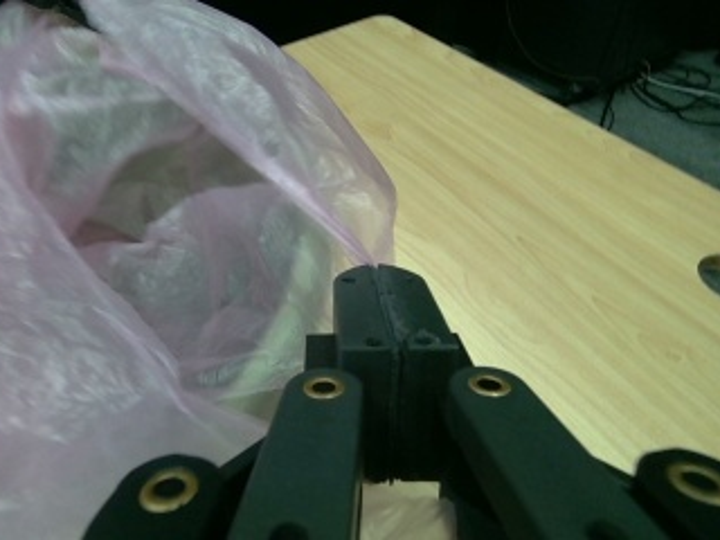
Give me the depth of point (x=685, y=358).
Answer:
333mm
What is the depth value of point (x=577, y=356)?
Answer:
334mm
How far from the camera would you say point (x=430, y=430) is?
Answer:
83mm
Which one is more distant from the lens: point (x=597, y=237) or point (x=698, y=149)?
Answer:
point (x=698, y=149)
